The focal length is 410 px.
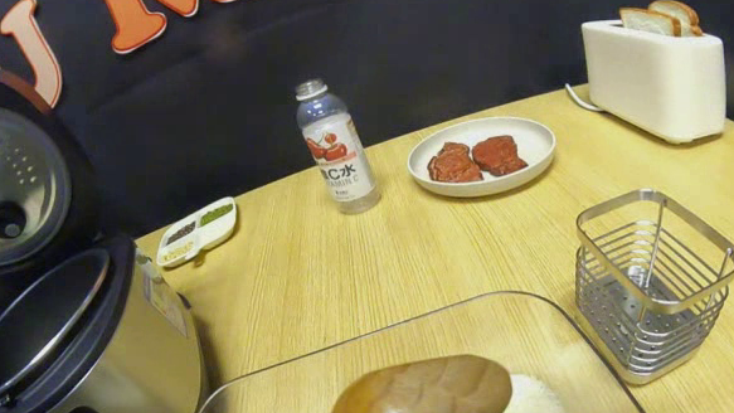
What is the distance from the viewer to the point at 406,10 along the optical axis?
63.0 centimetres

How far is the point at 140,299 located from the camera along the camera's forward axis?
269mm

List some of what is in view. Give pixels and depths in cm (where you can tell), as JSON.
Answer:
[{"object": "holder", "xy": [655, 280], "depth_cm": 25.3}, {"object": "glass dish", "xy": [631, 412]}]

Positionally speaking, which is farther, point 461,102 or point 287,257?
point 461,102

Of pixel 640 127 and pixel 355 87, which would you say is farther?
pixel 355 87

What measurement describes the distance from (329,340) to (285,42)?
0.57 metres

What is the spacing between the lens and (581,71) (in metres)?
0.69

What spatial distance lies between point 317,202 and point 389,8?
0.40m

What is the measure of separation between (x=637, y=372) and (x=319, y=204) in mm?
495

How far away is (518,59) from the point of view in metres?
0.68

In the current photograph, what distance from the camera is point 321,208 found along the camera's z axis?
59.4 centimetres

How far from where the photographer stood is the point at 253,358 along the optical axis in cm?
36.0

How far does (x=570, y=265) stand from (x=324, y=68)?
0.56m

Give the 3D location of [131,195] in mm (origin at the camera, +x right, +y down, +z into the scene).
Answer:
(-537, -40, 815)

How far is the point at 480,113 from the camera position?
71.9 centimetres

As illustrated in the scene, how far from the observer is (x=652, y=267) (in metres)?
0.26

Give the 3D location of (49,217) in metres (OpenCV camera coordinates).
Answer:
(-0.316, 0.002, 0.312)

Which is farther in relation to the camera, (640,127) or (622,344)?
(640,127)
